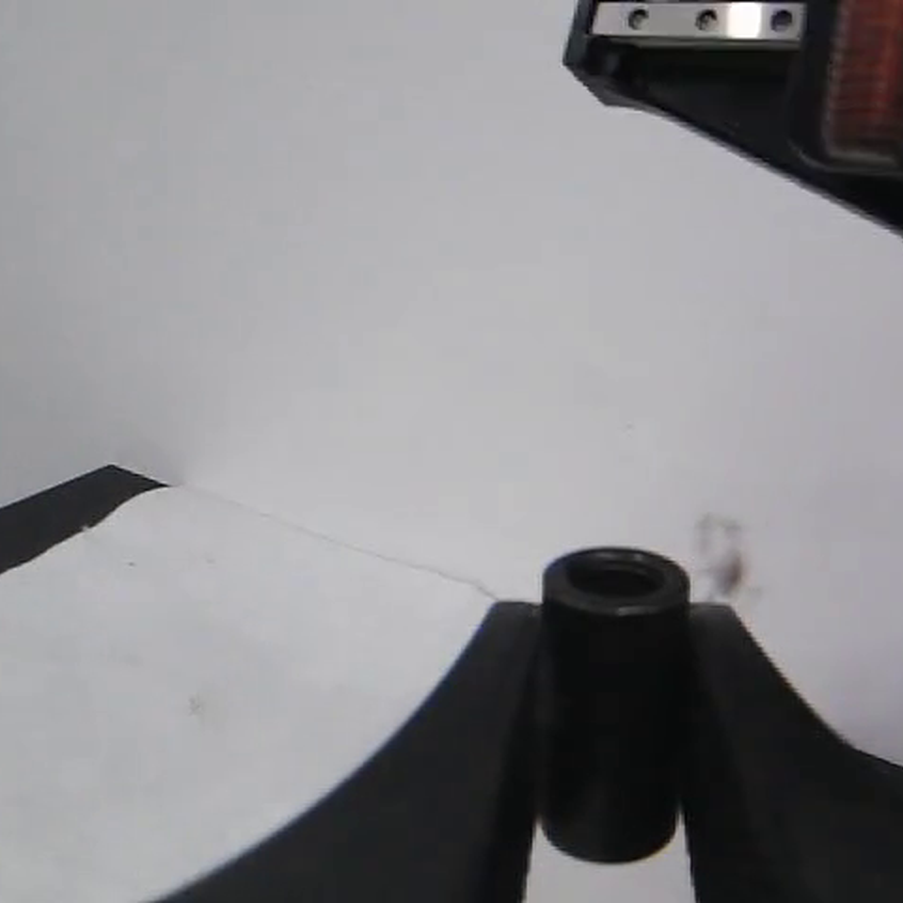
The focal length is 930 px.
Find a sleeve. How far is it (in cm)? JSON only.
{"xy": [614, 734], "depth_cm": 10.3}
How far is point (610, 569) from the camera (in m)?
0.113
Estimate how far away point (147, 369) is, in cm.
75.9
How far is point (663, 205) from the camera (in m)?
0.591
